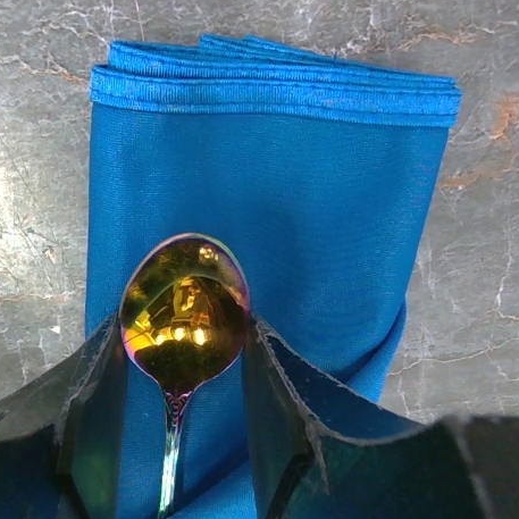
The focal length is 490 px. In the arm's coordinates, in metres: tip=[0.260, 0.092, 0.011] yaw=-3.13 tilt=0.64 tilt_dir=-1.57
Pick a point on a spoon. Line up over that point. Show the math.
Spoon: at (185, 302)
Where the gripper would land: (186, 324)
Gap right in the picture ≈ 0.000 m
Gap up in the picture ≈ 0.012 m
Picture right, in the arm's axes = (cos(yaw), sin(yaw)) = (cos(-3.13), sin(-3.13)) = (-1.000, -0.012)
Picture up, in the arm's axes = (-sin(yaw), cos(yaw)) = (0.012, -1.000)
Move = gap right * picture right + gap up * picture up = 0.000 * (-1.000, -0.012) + 0.012 * (0.012, -1.000) = (0.000, -0.012) m
Target = tip + move = (0.260, 0.092) + (0.000, -0.012) = (0.260, 0.080) m
Length of the move = sqrt(0.000^2 + (-0.012)^2) = 0.012 m
Lined up already (within 0.02 m)? 0.012 < 0.02, so yes
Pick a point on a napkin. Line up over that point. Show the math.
Napkin: at (269, 143)
Where the gripper would land: (186, 324)
Gap right in the picture ≈ 0.024 m
Gap up in the picture ≈ 0.053 m
Picture right, in the arm's axes = (cos(yaw), sin(yaw)) = (cos(-3.13), sin(-3.13)) = (-1.000, -0.012)
Picture up, in the arm's axes = (-sin(yaw), cos(yaw)) = (0.012, -1.000)
Move = gap right * picture right + gap up * picture up = 0.024 * (-1.000, -0.012) + 0.053 * (0.012, -1.000) = (-0.023, -0.053) m
Target = tip + move = (0.260, 0.092) + (-0.023, -0.053) = (0.237, 0.039) m
Length of the move = sqrt((-0.023)^2 + (-0.053)^2) = 0.058 m
Lined up already (within 0.02 m)? 0.058 >= 0.02, so no
